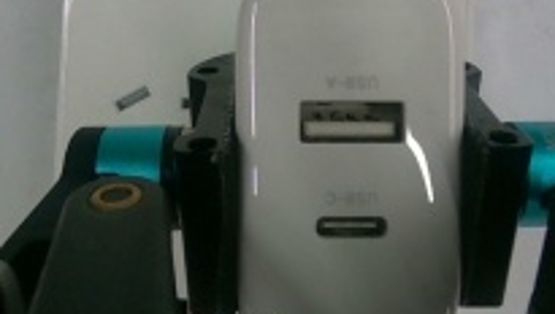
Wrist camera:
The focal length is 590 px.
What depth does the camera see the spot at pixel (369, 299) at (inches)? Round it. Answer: Its depth is about 3 inches.
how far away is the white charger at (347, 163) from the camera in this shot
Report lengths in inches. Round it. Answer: The depth is 3 inches.
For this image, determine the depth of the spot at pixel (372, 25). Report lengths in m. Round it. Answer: It's roughly 0.09 metres from the lens.
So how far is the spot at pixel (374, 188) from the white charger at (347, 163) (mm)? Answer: They're about 5 millimetres apart.
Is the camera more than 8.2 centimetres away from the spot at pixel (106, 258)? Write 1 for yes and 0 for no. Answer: 0
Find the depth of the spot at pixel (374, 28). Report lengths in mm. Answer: Around 87 millimetres.
